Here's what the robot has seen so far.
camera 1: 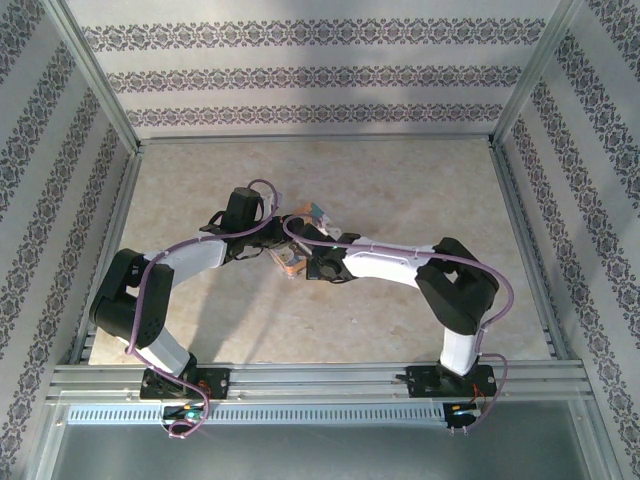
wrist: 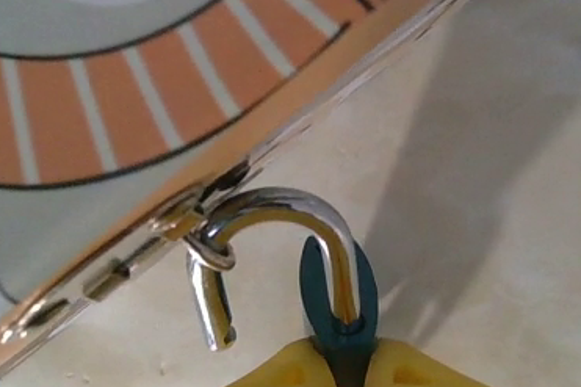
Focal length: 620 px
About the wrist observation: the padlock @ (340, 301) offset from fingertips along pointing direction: 0.5 cm
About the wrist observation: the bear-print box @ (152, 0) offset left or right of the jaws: left by 1.4 cm
